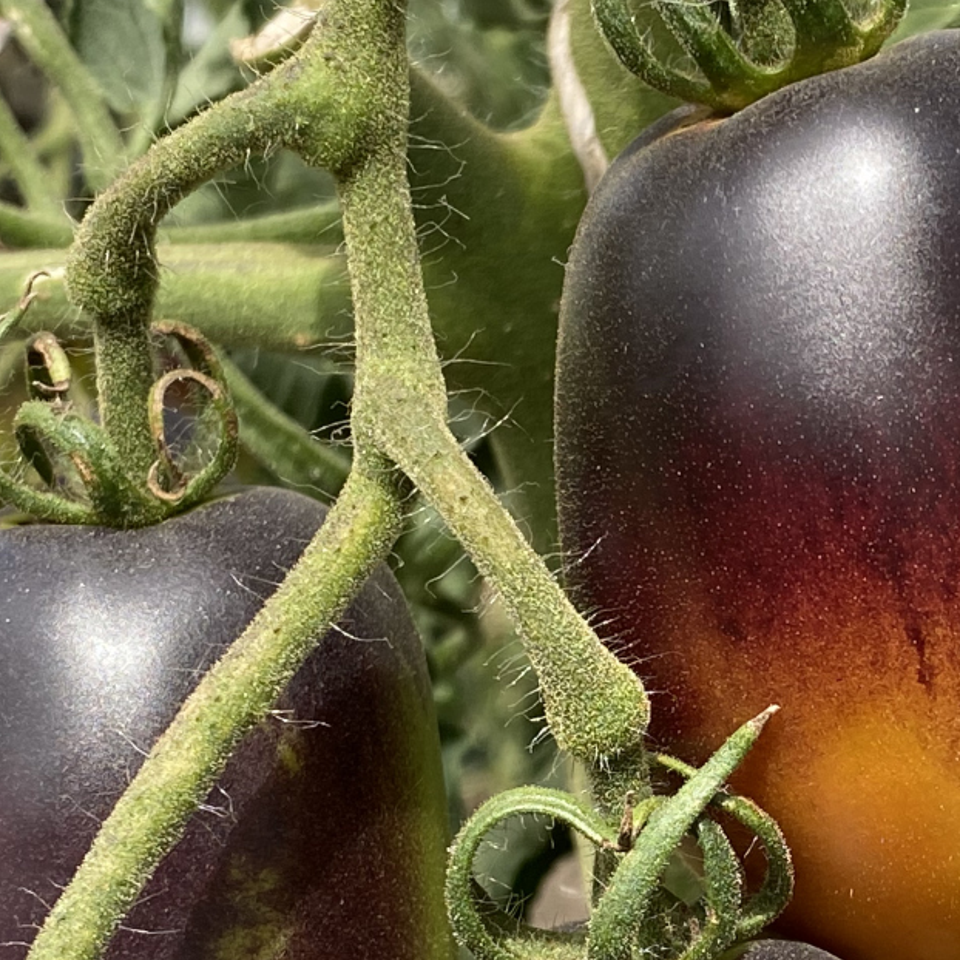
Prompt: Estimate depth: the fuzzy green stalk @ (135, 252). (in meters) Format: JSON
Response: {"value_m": 0.233}

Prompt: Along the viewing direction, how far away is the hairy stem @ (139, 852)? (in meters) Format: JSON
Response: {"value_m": 0.211}

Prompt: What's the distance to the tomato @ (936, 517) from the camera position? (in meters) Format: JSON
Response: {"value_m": 0.223}

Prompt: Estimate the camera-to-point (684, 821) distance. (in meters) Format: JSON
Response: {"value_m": 0.211}

